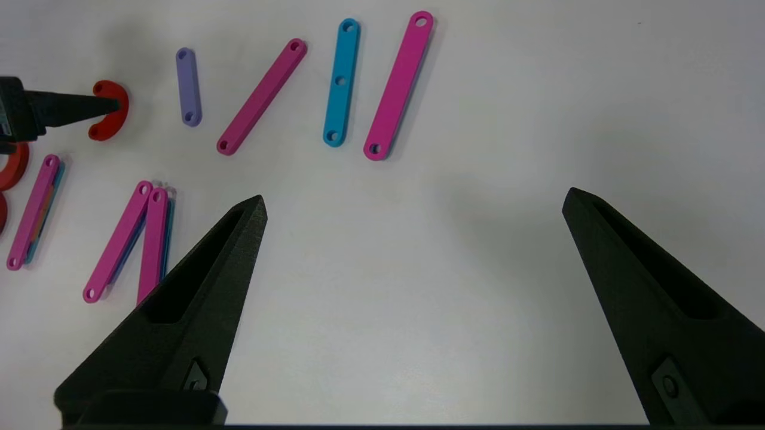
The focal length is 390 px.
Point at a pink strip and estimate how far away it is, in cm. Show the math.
Pixel: (293, 52)
Opposite edges: (221, 153), (302, 41)
Apparent span = sqrt((302 - 221)**2 + (153 - 41)**2) = 138 px
Real span ~ 12.8 cm
Depth = focal length * real span / apparent span = 390 * 12.8 / 138 = 36.2 cm
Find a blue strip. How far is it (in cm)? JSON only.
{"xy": [349, 31], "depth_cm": 34.2}
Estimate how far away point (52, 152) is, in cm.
43.7
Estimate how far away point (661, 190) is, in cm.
26.0
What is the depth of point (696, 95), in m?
0.26
